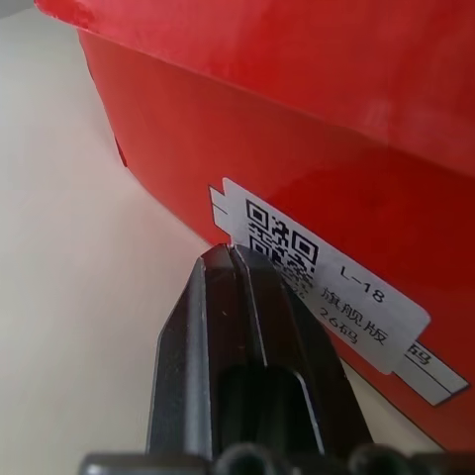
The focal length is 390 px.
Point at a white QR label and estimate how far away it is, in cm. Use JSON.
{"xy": [346, 298], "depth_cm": 8.1}
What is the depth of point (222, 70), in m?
0.062
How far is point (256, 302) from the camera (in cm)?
7.3
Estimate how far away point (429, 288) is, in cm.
6.3
